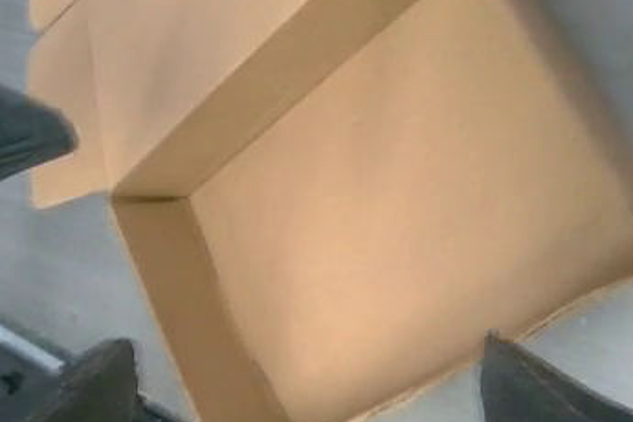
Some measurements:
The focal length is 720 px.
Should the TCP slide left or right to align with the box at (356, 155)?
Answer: right
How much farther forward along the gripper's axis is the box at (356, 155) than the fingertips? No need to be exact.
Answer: 9 inches
